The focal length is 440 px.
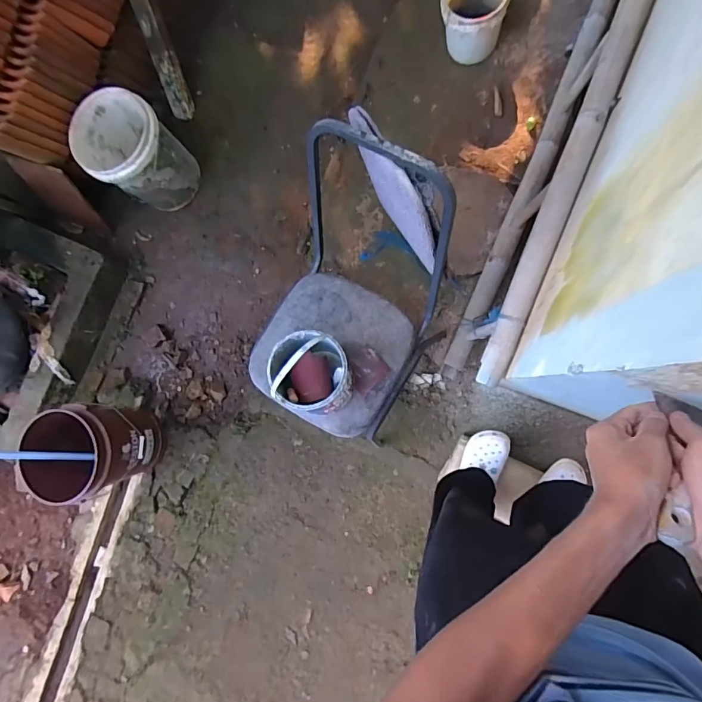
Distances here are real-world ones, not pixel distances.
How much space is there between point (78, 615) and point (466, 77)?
99.10 inches

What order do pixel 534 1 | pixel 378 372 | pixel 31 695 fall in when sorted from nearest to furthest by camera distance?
1. pixel 378 372
2. pixel 534 1
3. pixel 31 695

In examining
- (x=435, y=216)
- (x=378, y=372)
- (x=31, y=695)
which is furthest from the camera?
(x=31, y=695)

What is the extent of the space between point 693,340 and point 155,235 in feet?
6.18

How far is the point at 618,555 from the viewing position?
0.36 meters

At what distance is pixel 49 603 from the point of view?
177.8 cm

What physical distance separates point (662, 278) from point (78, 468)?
5.980 ft

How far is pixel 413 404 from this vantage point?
157.9 centimetres

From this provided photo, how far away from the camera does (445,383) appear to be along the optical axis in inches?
61.49

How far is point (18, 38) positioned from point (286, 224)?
0.97m

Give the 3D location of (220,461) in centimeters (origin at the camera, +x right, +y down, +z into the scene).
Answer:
(-49.9, 42.2, 168.6)

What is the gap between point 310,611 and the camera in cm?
158.8

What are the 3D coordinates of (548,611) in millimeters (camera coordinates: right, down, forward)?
(156, 206, 349)

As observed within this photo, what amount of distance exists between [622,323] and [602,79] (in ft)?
2.95

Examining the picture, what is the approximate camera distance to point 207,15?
174.6 centimetres

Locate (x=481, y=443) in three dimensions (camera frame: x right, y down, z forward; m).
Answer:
(0.382, 0.269, 1.291)

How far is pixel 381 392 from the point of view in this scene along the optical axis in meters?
1.18

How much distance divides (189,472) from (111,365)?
55.3 centimetres

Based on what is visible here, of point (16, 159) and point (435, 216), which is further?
point (16, 159)

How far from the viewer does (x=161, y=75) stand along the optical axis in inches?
67.91

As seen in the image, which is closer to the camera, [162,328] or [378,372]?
[378,372]

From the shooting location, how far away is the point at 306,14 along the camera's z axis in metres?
1.78

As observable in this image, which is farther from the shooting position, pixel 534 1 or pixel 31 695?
pixel 31 695
